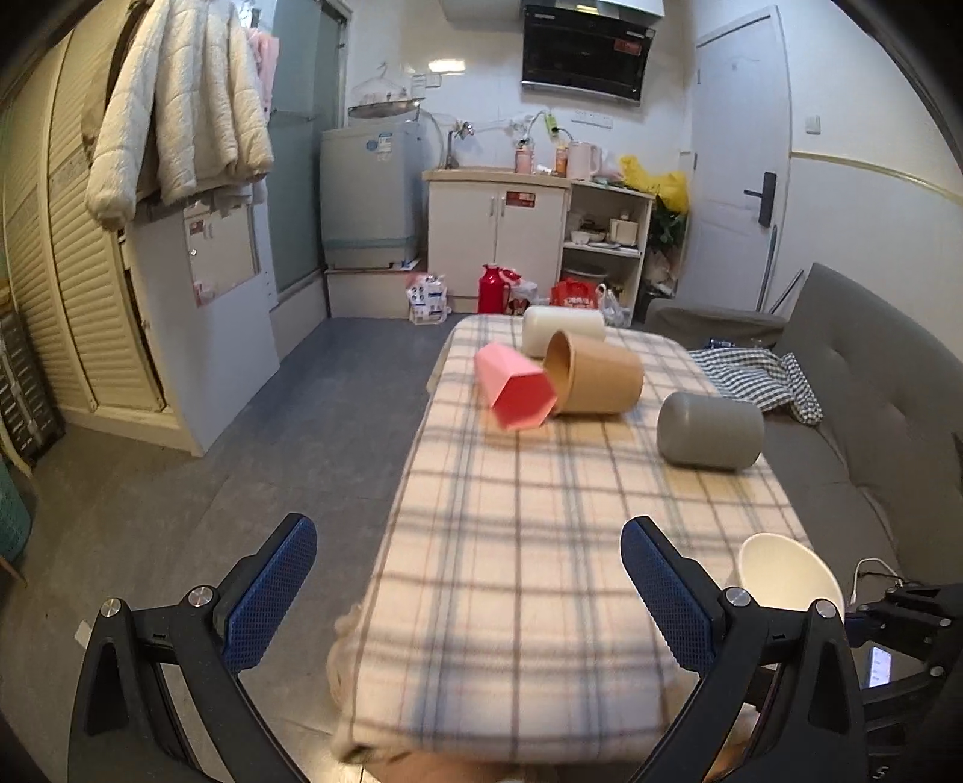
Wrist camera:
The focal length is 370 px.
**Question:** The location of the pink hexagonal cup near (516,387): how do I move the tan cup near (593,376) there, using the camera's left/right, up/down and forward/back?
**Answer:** 7.7 centimetres left, 1.2 centimetres down, 0.2 centimetres back.

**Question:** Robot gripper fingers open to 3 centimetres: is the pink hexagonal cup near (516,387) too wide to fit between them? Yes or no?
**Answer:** Yes.

